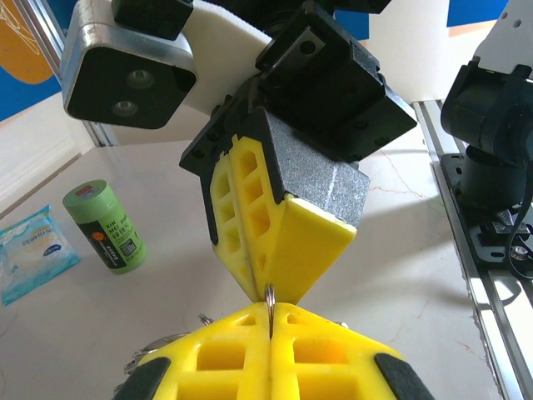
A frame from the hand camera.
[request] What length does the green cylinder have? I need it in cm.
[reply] 11.5 cm
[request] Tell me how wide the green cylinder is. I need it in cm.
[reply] 4.8 cm
